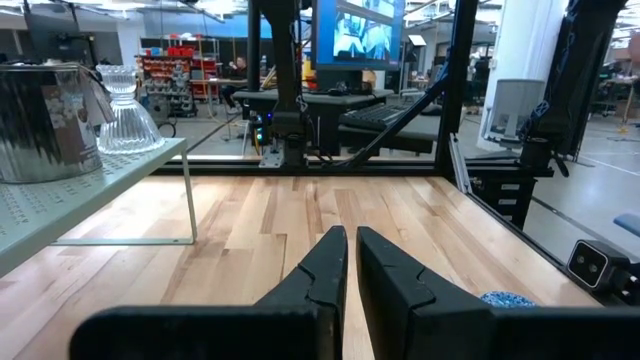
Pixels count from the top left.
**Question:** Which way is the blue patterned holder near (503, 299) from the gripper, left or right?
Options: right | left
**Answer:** right

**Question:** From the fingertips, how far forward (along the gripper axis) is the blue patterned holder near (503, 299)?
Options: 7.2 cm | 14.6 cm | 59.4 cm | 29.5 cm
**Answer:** 14.6 cm

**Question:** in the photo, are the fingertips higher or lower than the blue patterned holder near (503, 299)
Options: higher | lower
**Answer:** higher

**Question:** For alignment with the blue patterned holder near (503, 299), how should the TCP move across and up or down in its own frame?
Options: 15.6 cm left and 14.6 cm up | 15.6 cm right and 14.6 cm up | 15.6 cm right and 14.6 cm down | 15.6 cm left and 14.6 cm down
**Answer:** 15.6 cm right and 14.6 cm down

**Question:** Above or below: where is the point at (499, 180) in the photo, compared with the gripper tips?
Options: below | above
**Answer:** above

